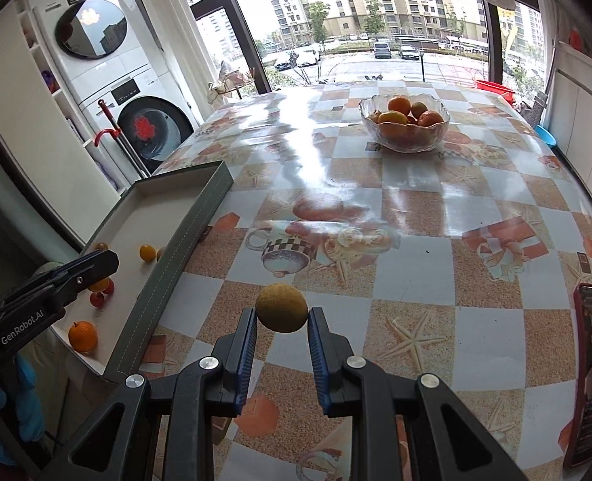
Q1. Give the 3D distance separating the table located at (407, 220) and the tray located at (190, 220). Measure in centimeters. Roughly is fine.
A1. Around 22 centimetres

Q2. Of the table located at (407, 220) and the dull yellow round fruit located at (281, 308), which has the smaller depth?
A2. The dull yellow round fruit

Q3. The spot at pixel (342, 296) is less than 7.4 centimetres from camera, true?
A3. Nope

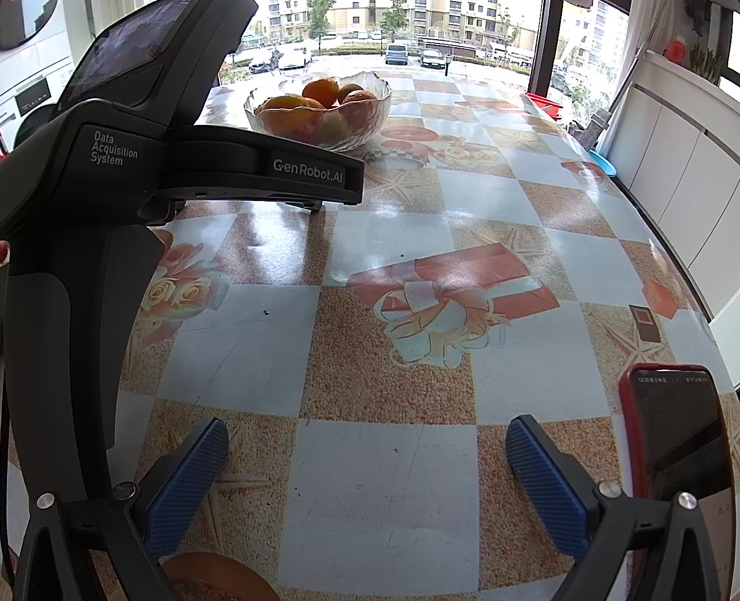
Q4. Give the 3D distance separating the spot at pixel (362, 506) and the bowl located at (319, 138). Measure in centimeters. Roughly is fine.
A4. Around 23 centimetres

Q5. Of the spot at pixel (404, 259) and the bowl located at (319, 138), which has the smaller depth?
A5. The spot at pixel (404, 259)

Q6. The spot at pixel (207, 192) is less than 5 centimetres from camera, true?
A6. Nope

